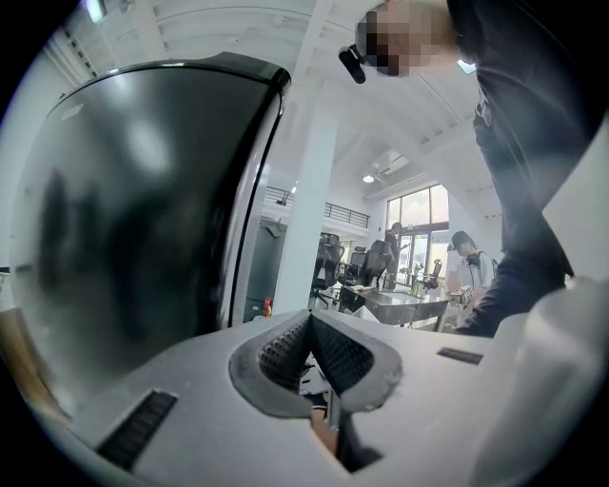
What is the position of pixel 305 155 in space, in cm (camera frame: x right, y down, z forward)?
(-0.9, -61.9, 97.0)

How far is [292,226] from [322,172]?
466 mm

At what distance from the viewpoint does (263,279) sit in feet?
4.164

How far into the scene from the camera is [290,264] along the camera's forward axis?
35.93 inches

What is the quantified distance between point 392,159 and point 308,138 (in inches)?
206.35

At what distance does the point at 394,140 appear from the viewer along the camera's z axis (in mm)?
1445

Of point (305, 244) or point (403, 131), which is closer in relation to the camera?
point (305, 244)

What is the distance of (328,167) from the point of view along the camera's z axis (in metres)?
1.018

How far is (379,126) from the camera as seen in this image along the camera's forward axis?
4.463ft

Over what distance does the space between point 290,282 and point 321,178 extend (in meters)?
0.764

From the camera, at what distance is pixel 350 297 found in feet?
3.490

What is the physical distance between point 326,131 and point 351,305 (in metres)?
1.431

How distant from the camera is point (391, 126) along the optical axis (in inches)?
53.58

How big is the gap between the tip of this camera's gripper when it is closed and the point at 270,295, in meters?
1.294

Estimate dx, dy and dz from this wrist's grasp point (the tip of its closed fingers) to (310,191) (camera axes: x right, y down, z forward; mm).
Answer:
(16, -385, 858)

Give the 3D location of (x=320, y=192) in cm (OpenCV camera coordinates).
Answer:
(9.2, -33.3, 98.9)

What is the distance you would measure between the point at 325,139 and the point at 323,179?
376 mm

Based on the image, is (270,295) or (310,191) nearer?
(310,191)

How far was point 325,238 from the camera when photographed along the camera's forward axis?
202.8 cm

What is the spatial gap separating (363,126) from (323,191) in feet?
3.819

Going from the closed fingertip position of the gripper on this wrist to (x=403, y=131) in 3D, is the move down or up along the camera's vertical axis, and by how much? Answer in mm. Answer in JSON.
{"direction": "up", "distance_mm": 1475}

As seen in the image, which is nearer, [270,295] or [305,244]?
[305,244]

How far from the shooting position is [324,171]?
1.005m

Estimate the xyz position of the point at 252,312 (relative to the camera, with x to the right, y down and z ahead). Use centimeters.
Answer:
(-50.6, 68.1, 120.2)
